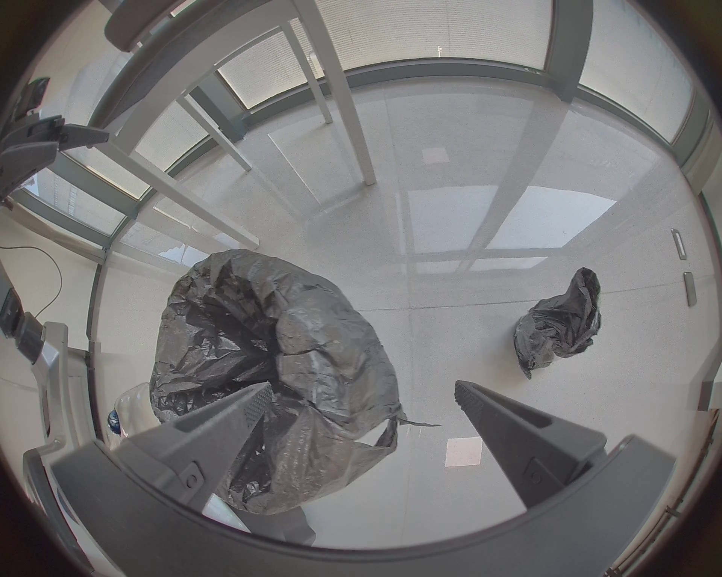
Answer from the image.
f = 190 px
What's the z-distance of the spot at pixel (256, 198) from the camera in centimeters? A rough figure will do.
approximately 52 centimetres
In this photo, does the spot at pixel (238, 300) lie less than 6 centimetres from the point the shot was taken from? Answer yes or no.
no
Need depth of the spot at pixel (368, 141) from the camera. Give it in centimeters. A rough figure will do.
approximately 47 centimetres
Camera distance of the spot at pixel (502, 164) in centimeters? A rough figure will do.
approximately 35 centimetres
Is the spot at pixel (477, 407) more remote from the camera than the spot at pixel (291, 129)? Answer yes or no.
no
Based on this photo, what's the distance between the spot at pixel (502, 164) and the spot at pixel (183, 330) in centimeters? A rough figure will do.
approximately 65 centimetres
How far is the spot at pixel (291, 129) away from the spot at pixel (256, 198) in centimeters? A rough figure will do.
approximately 34 centimetres
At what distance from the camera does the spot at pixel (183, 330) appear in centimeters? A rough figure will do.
approximately 15 centimetres
